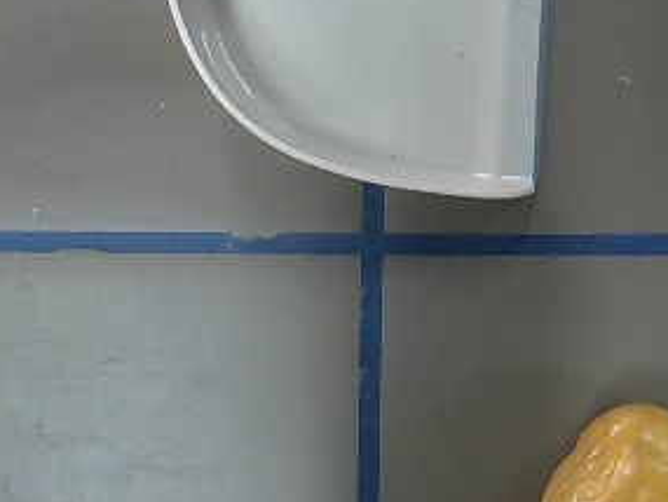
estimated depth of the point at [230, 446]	19.5in.
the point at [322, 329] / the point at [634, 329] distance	5.5in.
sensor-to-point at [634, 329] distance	19.7in.
